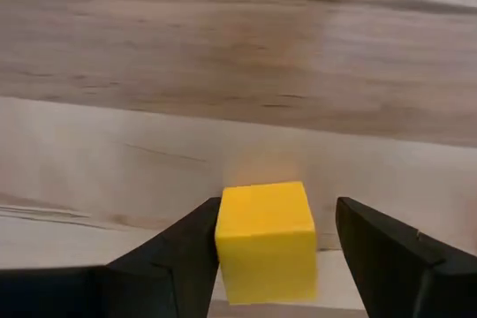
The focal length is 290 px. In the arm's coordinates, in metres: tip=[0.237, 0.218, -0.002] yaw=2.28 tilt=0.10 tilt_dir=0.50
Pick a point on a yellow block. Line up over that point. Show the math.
Yellow block: at (264, 238)
Going straight down, the gripper lands at: (284, 208)
Error right in the picture ≈ -0.008 m
Error up in the picture ≈ 0.008 m (measured in the arm's xy plane; from this camera angle, the point appears below the landing spot)
Picture right, in the arm's axes = (cos(yaw), sin(yaw)) = (cos(2.28), sin(2.28)) = (-0.651, 0.759)
Picture up, in the arm's axes = (-sin(yaw), cos(yaw)) = (-0.759, -0.651)
Move = error right × picture right + error up × picture up = -0.008 × (-0.651, 0.759) + 0.008 × (-0.759, -0.651) = (-0.001, -0.011) m
Goal = tip + move = (0.237, 0.218) + (-0.001, -0.011) = (0.236, 0.207) m
Length of the move = √((-0.001)² + (-0.011)²) = 0.011 m
Lined up to begin with (within 0.02 m)? 0.011 < 0.02, so yes
